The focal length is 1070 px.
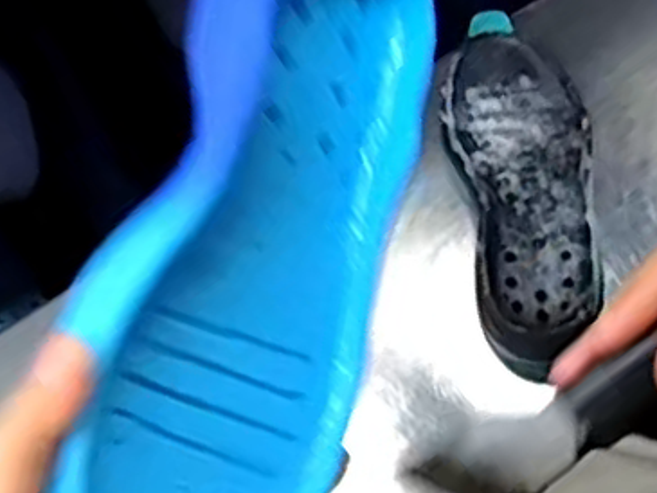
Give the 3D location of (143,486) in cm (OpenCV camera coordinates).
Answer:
(-5.0, 6.5, 29.4)

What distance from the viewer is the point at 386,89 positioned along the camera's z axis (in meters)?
0.369

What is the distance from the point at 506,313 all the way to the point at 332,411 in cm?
27.6

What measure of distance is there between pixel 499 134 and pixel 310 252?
12.94 inches

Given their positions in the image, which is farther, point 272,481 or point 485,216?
point 485,216

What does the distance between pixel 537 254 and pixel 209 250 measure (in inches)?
12.69

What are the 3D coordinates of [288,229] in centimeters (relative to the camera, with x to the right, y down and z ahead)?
(-1.2, -0.5, 34.4)

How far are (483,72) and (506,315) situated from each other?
0.163m

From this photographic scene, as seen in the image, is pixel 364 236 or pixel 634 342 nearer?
pixel 634 342

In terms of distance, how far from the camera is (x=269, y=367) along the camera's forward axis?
1.093ft

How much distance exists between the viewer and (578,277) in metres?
0.598

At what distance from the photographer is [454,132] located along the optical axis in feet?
2.136

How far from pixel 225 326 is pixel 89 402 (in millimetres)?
54

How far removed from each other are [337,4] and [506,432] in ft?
0.512

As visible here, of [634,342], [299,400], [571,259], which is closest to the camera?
[634,342]

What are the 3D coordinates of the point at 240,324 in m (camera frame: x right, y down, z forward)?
(-0.026, 0.024, 0.329)

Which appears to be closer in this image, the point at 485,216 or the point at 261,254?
the point at 261,254

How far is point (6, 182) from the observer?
74.6cm

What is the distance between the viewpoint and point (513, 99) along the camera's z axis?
658 mm

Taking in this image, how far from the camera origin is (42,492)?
0.273 m

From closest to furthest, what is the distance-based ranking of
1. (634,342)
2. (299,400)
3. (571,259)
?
(634,342) → (299,400) → (571,259)

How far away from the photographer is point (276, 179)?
0.342m

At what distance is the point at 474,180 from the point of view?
0.631m
